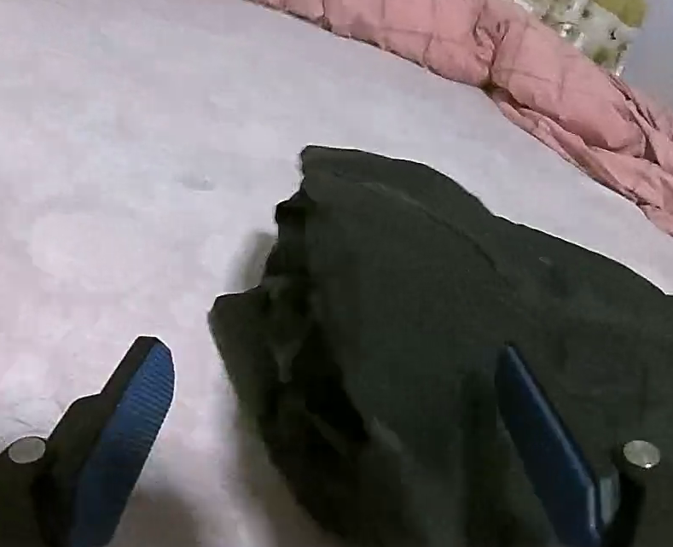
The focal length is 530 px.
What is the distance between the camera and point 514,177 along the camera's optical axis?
0.630 m

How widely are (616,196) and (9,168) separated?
89.5 centimetres

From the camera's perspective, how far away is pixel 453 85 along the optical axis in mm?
982

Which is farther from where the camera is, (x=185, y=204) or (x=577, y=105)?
(x=577, y=105)

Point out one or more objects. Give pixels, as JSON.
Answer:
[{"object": "black padded garment", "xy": [470, 371]}]

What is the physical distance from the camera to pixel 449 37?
96.0 centimetres

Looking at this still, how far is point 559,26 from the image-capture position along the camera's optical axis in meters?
1.121

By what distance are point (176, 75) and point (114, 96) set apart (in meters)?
0.096

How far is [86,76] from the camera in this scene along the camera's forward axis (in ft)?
1.167

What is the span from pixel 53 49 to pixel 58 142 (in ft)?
0.534

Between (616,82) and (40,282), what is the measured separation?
121.4 cm

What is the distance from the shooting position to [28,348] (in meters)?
0.167

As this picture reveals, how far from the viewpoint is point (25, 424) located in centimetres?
14.4

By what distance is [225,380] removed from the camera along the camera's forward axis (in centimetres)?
20.1

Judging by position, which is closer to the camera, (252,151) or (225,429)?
(225,429)

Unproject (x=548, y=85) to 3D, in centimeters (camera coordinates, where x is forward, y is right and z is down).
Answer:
(92.0, 41.9, -35.7)

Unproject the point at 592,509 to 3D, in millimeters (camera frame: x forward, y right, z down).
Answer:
(69, 39, 38)

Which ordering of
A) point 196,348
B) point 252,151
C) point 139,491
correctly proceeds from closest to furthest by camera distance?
point 139,491, point 196,348, point 252,151
